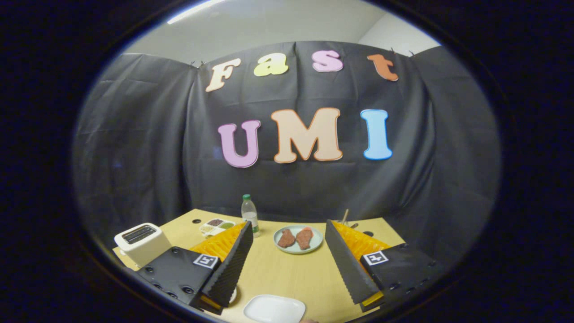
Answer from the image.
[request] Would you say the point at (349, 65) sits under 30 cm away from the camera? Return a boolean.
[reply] False
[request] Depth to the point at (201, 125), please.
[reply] From the viewpoint of this photo, the point at (201, 125) is 85.6 cm away.
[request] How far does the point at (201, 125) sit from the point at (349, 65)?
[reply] The distance of the point at (349, 65) from the point at (201, 125) is about 109.0 cm.
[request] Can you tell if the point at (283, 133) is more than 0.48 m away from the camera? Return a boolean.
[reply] True
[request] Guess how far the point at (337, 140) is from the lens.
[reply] The camera is separated from the point at (337, 140) by 71.6 cm.
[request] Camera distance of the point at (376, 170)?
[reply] Seen from the camera, the point at (376, 170) lies at a depth of 70.5 cm.
